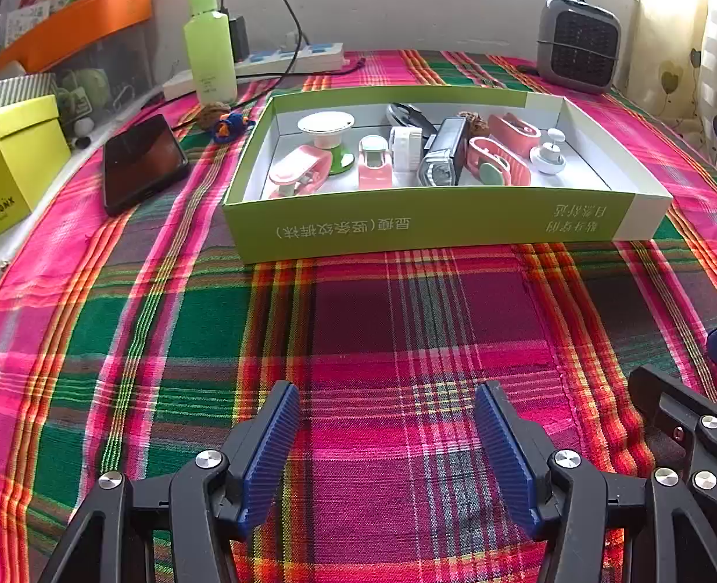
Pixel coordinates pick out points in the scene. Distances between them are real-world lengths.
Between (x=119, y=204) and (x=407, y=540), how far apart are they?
26.7 cm

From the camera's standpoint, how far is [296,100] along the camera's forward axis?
0.778ft

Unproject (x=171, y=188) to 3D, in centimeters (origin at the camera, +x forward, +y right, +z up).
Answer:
(23.0, -13.8, 7.6)

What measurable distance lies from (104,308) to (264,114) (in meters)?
0.157

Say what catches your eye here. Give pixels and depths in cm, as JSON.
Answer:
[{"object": "white block", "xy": [405, 149], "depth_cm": 19.5}, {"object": "pink clip", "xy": [297, 171], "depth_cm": 17.8}, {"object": "white suction-cup disc", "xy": [325, 124], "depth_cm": 19.5}, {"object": "black phone", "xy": [141, 161], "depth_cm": 24.6}, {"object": "desk", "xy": [399, 321], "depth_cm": 14.5}, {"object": "small pink toy car", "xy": [374, 164], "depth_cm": 19.1}]

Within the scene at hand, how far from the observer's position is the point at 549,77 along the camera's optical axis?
14.39 inches

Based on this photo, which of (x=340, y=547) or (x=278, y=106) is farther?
(x=278, y=106)

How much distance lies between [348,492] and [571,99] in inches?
18.38

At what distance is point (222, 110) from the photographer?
0.271 meters

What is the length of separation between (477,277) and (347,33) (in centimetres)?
56.8

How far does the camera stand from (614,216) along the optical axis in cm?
15.2

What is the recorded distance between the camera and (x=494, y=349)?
0.435 ft

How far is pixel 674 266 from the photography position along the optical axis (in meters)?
0.153

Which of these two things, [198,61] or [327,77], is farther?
[327,77]

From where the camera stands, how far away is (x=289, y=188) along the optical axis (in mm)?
185

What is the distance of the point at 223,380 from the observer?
13.2 centimetres

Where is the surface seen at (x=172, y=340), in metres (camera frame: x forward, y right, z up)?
(0.146, -0.085, -0.021)

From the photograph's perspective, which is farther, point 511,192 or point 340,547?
point 511,192
